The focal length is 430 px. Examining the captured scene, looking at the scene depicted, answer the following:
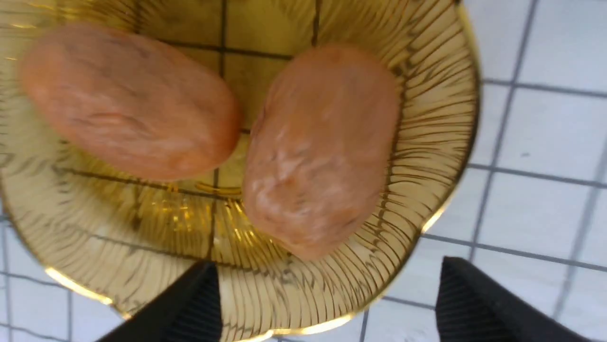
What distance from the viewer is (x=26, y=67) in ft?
0.625

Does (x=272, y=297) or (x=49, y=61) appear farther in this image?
(x=272, y=297)

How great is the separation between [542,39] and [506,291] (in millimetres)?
136

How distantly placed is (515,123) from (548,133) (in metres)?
0.015

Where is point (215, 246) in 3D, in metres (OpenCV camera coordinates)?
(-0.057, 0.040, 0.252)

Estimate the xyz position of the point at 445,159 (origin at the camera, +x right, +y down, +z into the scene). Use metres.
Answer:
(0.058, -0.009, 0.189)

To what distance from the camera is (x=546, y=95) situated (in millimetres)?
191

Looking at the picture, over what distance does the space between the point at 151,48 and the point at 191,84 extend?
2.3 centimetres

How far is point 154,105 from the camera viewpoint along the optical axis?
0.180 m

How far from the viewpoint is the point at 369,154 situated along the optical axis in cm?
17.2

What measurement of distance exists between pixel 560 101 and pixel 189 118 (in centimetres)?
16.2

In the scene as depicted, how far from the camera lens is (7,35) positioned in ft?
0.717

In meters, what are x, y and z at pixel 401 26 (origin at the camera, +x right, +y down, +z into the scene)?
(0.038, -0.066, 0.187)

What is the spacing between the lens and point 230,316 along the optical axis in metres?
0.238

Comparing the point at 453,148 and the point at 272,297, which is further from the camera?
the point at 272,297

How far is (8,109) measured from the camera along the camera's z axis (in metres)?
0.233

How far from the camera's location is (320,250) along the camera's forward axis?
0.579 ft

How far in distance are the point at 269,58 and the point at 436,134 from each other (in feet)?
0.295

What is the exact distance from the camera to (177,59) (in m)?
0.192

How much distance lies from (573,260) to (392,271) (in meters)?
0.086
